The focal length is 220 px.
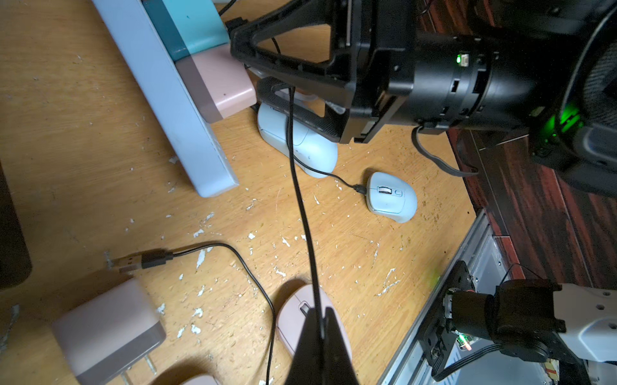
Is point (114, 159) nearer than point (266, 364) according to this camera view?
Yes

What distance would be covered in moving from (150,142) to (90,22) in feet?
0.306

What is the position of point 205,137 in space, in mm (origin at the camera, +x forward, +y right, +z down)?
(157, -81, -39)

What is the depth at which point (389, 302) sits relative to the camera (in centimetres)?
30.9

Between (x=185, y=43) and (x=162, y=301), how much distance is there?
0.179 m

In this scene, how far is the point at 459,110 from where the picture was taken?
13.9 centimetres

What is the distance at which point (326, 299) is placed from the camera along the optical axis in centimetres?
24.3

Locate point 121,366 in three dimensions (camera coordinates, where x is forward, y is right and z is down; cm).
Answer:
(12.9, -11.6, 9.6)

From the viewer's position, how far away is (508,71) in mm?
127

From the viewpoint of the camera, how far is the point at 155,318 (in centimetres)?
14.3

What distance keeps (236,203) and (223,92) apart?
9.3 centimetres

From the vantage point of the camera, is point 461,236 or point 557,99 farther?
point 461,236

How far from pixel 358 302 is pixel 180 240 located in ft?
0.699

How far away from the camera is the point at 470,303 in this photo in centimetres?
33.9

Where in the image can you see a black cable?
(299,200)

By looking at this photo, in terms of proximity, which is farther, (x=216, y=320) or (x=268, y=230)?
(x=268, y=230)

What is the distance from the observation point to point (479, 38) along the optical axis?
133 mm

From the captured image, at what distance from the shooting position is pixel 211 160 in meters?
0.158
